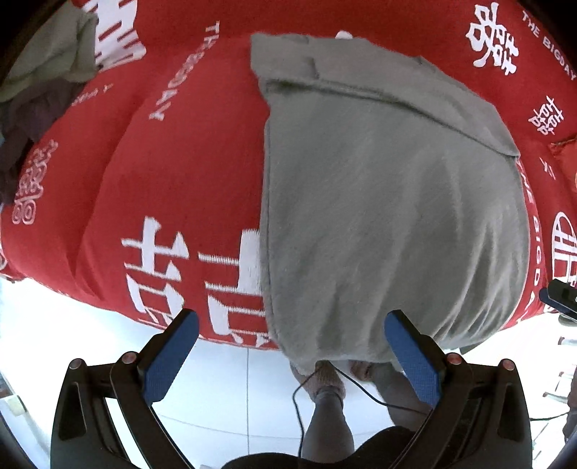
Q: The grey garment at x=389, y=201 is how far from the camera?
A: 0.18 meters, roughly.
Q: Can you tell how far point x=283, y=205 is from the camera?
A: It's roughly 0.18 meters from the lens.
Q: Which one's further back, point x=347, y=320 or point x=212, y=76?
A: The farther one is point x=212, y=76.
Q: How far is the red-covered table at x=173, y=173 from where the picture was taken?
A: 0.20 meters, roughly.
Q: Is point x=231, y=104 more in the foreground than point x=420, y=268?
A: No.
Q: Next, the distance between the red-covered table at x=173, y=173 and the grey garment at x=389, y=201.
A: 0.21 meters or so.
